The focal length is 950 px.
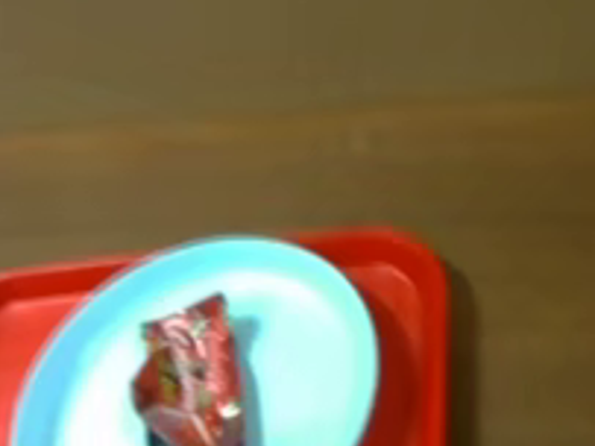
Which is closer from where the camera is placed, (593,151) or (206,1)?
(593,151)

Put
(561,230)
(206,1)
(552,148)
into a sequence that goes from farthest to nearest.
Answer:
1. (206,1)
2. (552,148)
3. (561,230)

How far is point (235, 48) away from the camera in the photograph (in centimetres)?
57.0

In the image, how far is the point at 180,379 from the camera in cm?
46.8

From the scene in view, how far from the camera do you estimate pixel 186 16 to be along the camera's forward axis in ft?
1.836

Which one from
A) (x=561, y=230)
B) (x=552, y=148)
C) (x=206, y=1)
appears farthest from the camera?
(x=206, y=1)

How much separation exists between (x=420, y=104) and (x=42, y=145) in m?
0.260

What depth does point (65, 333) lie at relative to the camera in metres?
0.498

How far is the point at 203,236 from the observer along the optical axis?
1.807ft

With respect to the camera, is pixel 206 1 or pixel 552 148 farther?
pixel 206 1

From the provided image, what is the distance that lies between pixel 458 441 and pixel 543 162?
0.171 meters

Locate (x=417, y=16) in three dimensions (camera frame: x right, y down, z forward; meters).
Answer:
(0.067, -0.111, 0.520)

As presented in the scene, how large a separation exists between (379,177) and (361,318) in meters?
0.115

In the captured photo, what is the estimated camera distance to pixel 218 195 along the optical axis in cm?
57.1

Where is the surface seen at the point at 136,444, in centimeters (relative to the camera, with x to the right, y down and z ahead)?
(-7.6, 10.6, 45.6)

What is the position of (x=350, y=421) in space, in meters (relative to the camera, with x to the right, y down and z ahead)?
(0.025, 0.089, 0.422)

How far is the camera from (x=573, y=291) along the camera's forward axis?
0.446 metres

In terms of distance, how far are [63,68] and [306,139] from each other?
0.527ft

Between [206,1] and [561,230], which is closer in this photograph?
[561,230]

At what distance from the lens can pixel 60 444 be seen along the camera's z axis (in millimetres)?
475

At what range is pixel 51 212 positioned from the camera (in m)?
0.609

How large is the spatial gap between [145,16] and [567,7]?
238 millimetres

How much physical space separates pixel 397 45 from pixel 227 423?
0.786 ft
